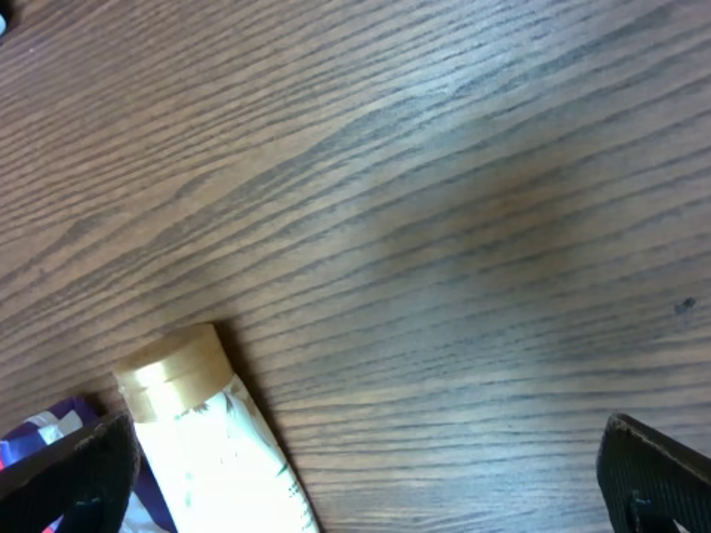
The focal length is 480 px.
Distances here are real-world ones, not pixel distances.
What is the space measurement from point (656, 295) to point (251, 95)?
183 mm

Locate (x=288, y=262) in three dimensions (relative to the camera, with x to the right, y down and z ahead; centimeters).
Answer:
(-3.1, -0.2, 22.1)

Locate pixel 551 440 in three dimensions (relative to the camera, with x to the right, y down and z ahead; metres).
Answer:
(0.086, 0.077, 0.209)

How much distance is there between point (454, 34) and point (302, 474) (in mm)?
219

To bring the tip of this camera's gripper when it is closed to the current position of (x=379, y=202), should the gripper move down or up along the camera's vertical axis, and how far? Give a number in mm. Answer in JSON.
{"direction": "up", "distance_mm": 62}

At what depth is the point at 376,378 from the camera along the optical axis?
0.225 metres

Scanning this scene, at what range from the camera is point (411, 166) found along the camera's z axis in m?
0.195

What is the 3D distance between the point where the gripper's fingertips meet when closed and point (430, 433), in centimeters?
14.1

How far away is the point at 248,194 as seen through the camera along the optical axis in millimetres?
218

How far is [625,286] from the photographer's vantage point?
184mm

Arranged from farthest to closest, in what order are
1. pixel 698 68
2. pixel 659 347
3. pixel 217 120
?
1. pixel 217 120
2. pixel 659 347
3. pixel 698 68

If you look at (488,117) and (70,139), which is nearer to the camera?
(488,117)

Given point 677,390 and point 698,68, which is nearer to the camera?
point 698,68

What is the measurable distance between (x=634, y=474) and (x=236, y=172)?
186 mm

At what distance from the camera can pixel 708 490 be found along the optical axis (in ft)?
0.212

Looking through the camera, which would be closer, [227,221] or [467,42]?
[467,42]

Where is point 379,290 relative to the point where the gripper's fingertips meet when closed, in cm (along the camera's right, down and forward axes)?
(0.9, -2.4, 11.8)

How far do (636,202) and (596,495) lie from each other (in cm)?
13.1

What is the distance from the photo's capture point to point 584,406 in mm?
201

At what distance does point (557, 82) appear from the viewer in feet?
0.566

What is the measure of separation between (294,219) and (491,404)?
0.395 ft

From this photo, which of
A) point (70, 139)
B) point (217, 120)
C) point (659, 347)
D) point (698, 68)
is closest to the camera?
point (698, 68)

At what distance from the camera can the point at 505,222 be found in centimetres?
19.0

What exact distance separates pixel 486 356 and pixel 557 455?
0.183 feet

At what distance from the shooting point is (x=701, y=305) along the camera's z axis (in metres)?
0.179

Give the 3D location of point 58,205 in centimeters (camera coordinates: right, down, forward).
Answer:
(-15.3, -3.2, 24.9)

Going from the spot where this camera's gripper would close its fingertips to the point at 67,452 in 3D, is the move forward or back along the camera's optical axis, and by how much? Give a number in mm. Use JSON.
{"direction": "back", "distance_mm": 19}
